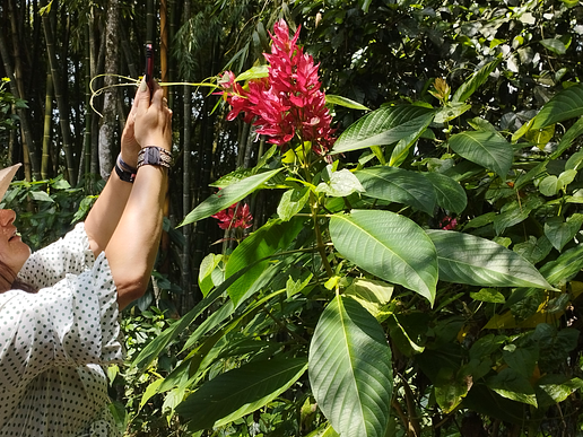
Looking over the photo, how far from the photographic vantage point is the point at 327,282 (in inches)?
42.9

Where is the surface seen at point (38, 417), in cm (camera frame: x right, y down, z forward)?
(-39, 31, 131)

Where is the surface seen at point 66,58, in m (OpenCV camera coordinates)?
(-1.10, -0.78, 4.17)

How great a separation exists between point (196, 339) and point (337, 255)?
23cm

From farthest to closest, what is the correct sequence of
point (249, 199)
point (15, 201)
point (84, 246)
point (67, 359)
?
point (15, 201)
point (249, 199)
point (84, 246)
point (67, 359)

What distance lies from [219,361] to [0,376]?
33 centimetres

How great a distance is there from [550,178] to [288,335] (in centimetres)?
45

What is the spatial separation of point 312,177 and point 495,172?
24 cm

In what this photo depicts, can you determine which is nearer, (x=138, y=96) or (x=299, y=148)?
(x=299, y=148)

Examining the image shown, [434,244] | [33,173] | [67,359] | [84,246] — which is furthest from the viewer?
[33,173]

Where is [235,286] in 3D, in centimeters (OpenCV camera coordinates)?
(-7, 9, 111)

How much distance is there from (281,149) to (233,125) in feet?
7.43

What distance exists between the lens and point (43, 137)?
3.99 metres

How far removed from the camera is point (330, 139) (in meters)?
1.15

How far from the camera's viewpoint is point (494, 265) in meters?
0.97

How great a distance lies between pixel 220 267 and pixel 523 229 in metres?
0.47

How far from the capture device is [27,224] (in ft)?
11.1

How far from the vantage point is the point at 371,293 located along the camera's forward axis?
3.80 ft

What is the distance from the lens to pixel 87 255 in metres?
1.53

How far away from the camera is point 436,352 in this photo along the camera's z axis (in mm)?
1172

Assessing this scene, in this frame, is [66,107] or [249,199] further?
[66,107]

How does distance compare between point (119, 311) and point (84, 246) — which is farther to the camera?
point (84, 246)

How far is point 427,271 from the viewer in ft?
2.99
